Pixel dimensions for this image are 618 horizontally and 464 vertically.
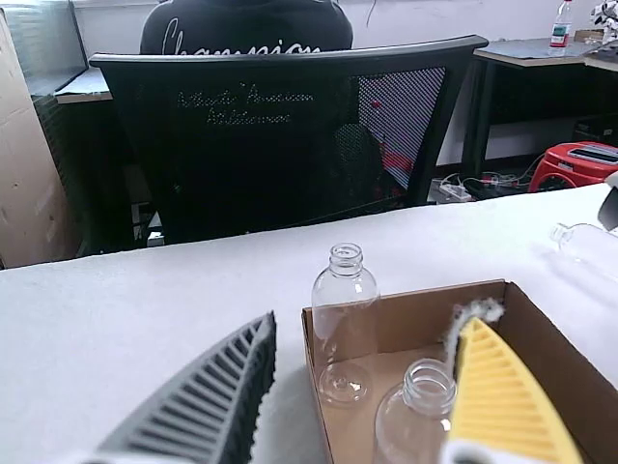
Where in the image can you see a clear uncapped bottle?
(581, 243)

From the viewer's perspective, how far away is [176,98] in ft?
1.929

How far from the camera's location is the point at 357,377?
1.089ft

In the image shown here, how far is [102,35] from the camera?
5.491 feet
